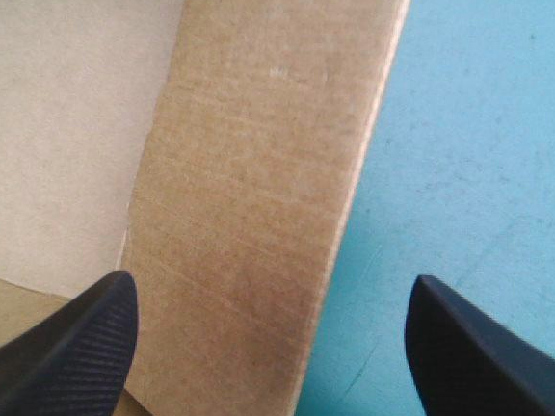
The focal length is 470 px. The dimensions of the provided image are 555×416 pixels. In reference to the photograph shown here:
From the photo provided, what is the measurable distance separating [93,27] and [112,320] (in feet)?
0.63

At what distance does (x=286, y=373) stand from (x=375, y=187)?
12.2 centimetres

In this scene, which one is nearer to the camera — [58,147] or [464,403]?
[464,403]

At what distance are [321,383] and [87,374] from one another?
0.570 feet

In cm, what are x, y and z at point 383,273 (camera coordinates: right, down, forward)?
(5.3, 3.2, 24.2)

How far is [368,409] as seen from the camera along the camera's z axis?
247mm

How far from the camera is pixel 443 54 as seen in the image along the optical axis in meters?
0.23

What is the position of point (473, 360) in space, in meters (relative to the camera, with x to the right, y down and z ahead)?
(0.036, 0.028, 0.090)

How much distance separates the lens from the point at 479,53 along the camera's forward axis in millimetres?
231

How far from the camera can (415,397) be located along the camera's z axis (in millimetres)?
245

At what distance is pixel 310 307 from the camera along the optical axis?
13.9 centimetres

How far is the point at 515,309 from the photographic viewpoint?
23.9 centimetres

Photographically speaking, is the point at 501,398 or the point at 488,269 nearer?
the point at 501,398

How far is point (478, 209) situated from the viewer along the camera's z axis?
0.778 ft

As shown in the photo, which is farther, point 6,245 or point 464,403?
point 6,245

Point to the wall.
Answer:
(248,214)

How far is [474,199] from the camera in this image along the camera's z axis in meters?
0.24

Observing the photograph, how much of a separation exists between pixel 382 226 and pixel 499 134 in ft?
0.24
